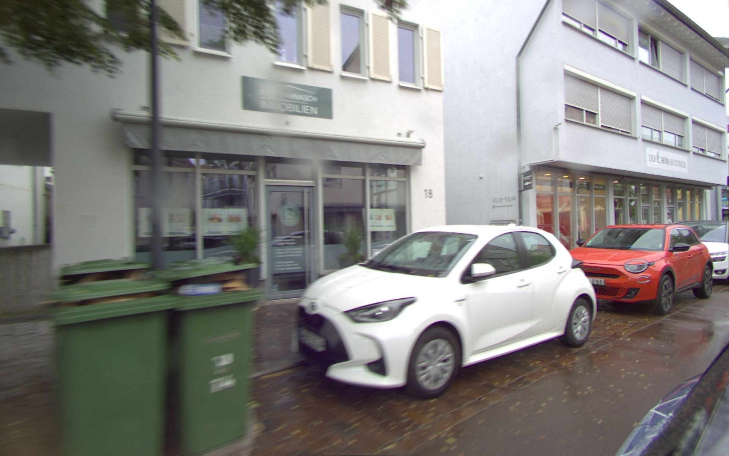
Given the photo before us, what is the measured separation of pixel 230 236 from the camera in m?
6.91

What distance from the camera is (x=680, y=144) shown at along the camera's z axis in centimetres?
1516

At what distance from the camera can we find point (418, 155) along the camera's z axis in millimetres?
8375

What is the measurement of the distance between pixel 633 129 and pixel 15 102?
16669mm

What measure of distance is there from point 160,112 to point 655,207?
19.1 metres

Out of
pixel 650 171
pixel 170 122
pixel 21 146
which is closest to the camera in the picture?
pixel 170 122

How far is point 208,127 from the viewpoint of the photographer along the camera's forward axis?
21.3 ft

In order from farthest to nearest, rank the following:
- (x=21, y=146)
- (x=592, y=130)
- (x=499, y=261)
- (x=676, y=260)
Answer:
1. (x=592, y=130)
2. (x=21, y=146)
3. (x=676, y=260)
4. (x=499, y=261)

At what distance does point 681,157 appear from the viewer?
15.2 metres

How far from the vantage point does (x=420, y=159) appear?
330 inches

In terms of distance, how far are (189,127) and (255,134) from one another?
109 centimetres

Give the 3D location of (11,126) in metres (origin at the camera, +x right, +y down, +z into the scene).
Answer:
(-5.93, -1.59, 6.43)

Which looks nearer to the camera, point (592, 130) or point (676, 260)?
point (676, 260)

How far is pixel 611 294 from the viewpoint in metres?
6.52

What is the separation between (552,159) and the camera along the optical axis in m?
10.8

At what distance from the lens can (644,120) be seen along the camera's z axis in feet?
45.2

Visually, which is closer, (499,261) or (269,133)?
(499,261)

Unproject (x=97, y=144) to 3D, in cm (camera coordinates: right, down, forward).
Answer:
(-418, -121, 600)

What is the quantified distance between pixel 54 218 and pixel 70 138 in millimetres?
1212

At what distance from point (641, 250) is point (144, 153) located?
29.4ft

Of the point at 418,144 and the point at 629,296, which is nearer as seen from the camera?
the point at 629,296

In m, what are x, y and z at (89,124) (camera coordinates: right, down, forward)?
(-4.27, -1.52, 5.96)

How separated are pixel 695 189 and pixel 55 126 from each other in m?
25.1
